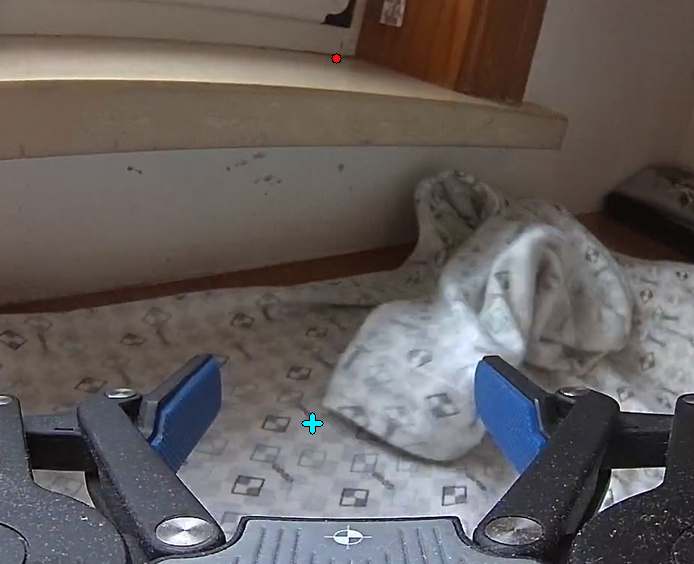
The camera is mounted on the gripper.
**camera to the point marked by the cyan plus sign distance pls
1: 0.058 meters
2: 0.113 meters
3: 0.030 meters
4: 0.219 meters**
4: 0.219 meters

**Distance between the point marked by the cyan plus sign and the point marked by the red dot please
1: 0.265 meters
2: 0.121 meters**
1: 0.265 meters

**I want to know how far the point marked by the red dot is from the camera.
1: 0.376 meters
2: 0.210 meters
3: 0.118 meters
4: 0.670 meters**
1: 0.376 meters

